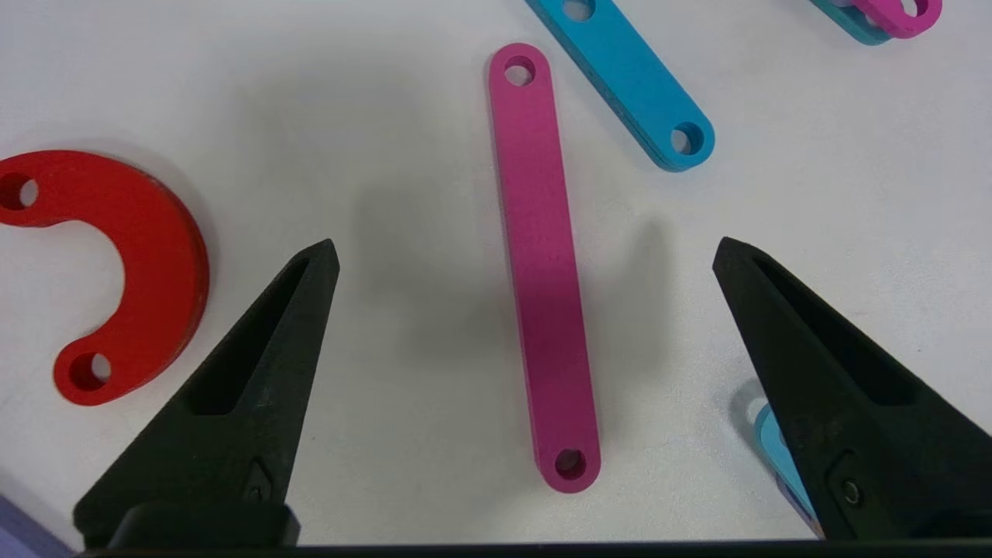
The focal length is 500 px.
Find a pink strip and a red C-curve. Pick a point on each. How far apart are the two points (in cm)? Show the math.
Pink strip: pixel (525, 121), depth ≈ 14.3 cm
Red C-curve: pixel (98, 192), depth ≈ 13.0 cm
Offset in the image plane ≈ 11.5 cm
Depth offset = 14.3 - 13.0 = 1.3 cm
Straight-line distance = √(offset in the image plane² + depth offset²) = √(11.5² + 1.3²) = 11.6 cm
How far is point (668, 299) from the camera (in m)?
0.15
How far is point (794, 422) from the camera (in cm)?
9.1
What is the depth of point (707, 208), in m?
0.15
